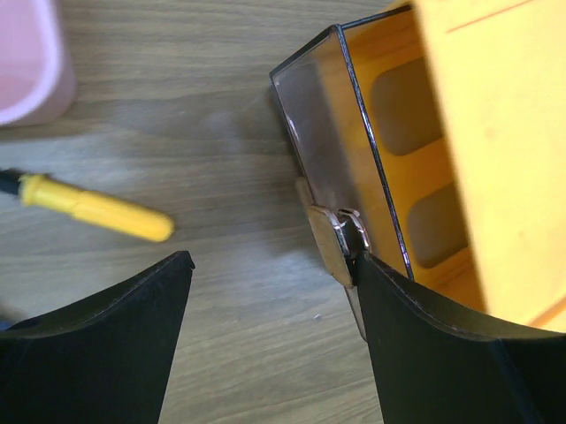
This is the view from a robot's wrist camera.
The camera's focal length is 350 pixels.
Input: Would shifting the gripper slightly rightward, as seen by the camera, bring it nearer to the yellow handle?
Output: no
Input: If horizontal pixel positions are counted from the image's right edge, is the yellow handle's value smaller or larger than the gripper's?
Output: larger
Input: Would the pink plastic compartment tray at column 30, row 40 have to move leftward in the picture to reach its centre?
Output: no
